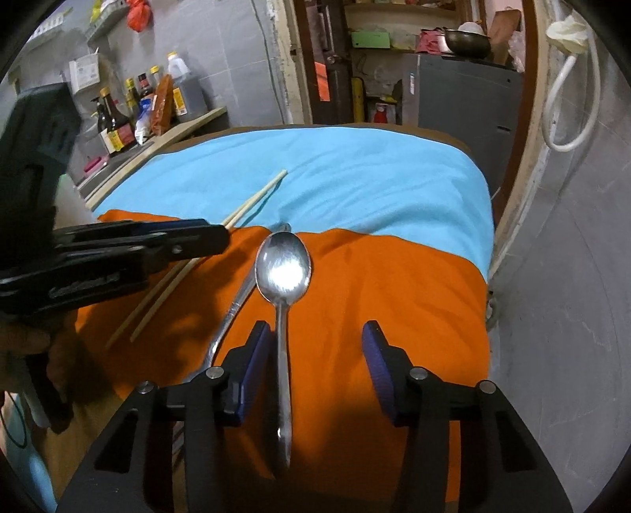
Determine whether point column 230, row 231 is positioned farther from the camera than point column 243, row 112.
No.

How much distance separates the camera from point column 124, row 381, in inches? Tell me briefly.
About 4.2 inches from the camera.

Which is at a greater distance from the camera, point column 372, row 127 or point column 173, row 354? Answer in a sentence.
Point column 372, row 127 is farther.

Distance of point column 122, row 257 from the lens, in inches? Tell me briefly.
3.1 inches from the camera.

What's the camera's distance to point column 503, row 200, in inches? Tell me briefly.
Looks like 25.2 inches.

